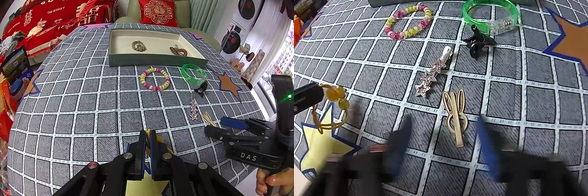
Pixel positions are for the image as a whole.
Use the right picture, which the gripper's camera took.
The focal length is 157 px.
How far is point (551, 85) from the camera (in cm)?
13.7
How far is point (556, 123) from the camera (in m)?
0.12
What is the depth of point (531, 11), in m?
0.19
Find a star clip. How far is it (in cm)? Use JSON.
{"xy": [431, 71], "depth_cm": 15.8}
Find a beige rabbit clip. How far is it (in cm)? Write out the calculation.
Location: (456, 119)
Opposite edges: (445, 120), (467, 117)
Size in the image = √((467 - 445)² + (120 - 117)²) = 22 px
Actual size ≈ 2.0 cm
Distance = focal length × actual size / size in the image = 157 × 2.0 / 22 = 14.3 cm
